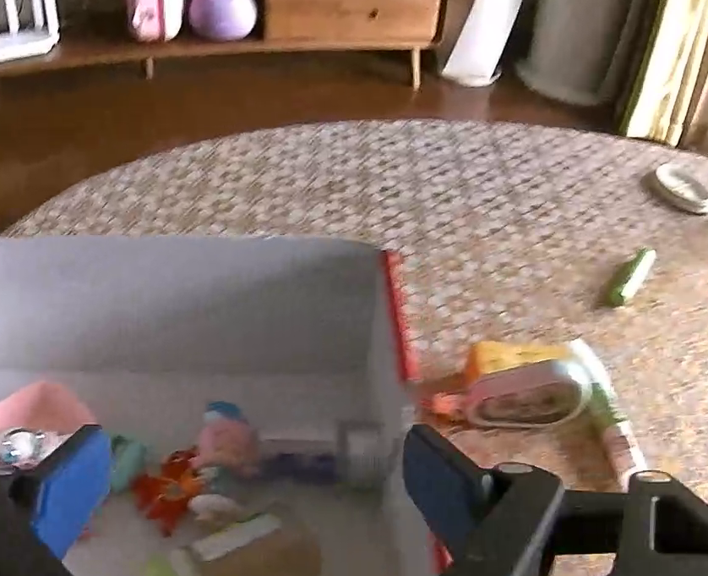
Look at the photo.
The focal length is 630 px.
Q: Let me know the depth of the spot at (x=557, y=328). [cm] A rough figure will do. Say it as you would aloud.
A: forty-seven centimetres
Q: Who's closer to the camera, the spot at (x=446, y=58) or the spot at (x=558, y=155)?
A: the spot at (x=558, y=155)
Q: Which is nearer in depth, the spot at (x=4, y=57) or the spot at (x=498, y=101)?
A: the spot at (x=4, y=57)
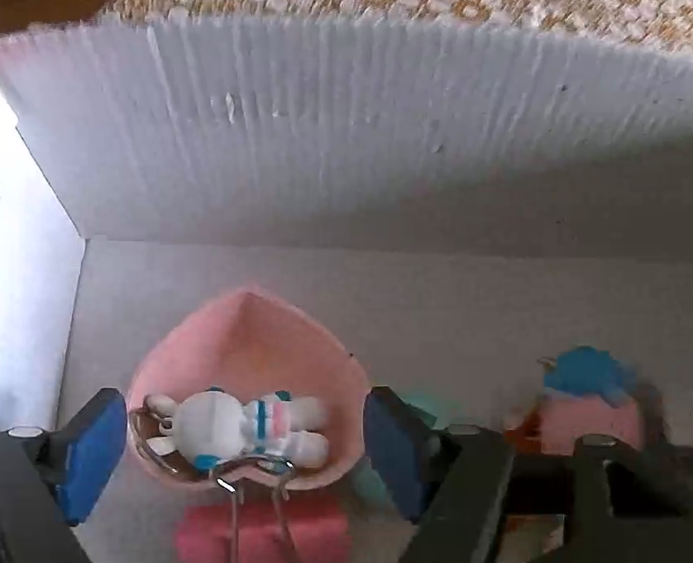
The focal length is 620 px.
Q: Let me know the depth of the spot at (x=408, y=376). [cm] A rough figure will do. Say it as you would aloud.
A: twenty-two centimetres
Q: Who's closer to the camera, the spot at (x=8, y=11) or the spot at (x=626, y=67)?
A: the spot at (x=626, y=67)
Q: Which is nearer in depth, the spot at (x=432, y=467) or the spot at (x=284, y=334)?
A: the spot at (x=432, y=467)
